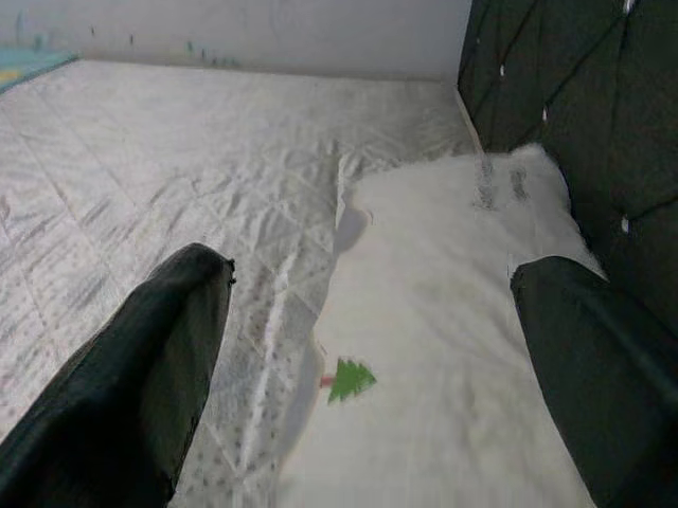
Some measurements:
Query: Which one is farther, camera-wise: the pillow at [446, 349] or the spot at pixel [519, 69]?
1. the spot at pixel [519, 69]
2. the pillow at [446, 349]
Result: 1.
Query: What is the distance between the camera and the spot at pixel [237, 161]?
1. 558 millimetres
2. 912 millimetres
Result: 2.
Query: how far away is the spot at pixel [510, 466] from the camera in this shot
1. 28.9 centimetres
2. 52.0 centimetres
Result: 1.
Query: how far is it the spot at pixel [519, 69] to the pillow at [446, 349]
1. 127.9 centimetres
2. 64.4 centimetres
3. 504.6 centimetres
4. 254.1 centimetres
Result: 2.
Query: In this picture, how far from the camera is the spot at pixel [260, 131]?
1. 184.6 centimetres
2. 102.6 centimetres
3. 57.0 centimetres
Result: 2.
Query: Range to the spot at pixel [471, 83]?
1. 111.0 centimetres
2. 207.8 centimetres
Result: 1.
